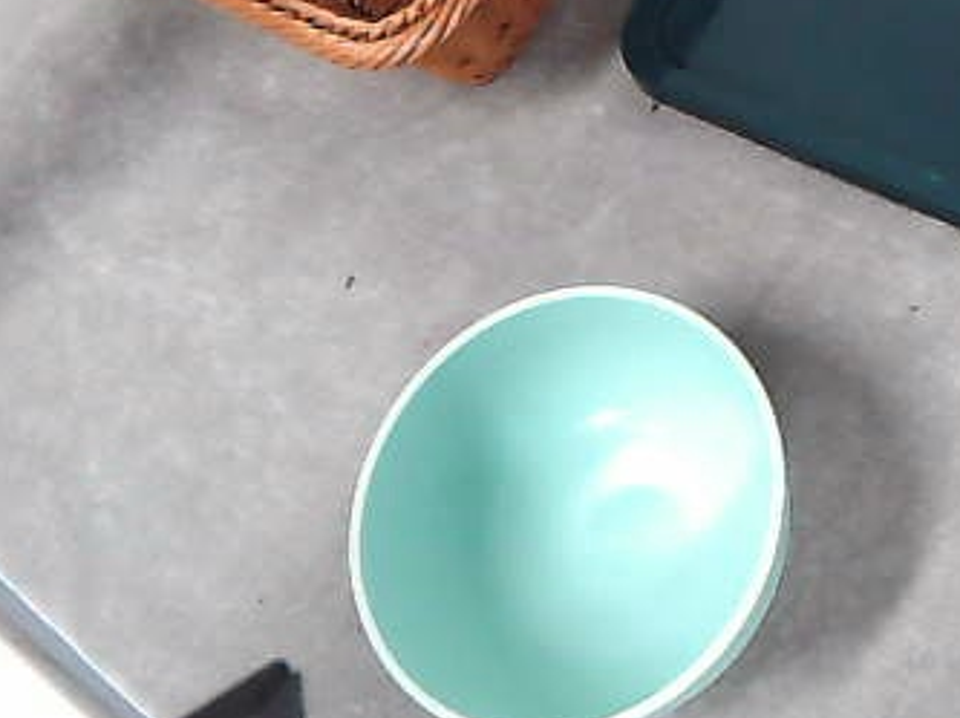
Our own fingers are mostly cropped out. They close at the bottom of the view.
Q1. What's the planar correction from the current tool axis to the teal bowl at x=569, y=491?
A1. 2.6cm left, 9.7cm down

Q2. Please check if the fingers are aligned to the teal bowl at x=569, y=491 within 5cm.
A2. no

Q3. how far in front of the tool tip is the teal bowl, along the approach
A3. approximately 24.6cm

